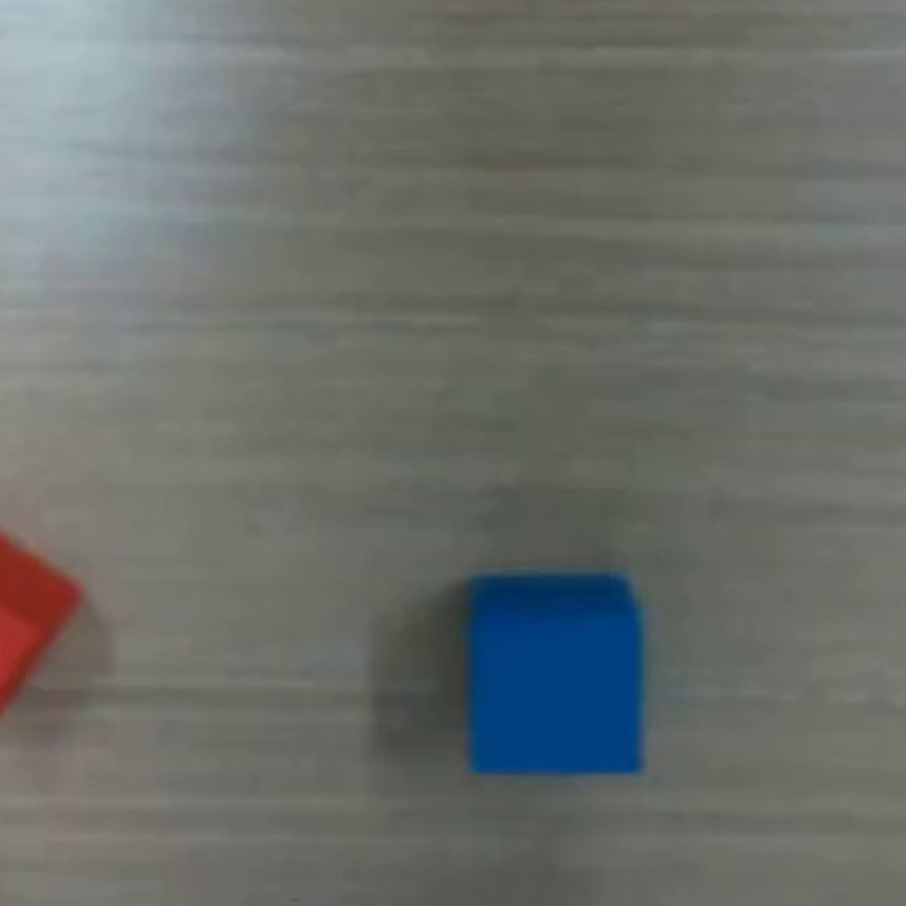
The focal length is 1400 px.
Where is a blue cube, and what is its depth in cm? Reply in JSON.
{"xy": [553, 638], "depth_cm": 20.8}
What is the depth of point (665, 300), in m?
0.227
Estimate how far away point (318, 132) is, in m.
0.224
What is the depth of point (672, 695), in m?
0.236
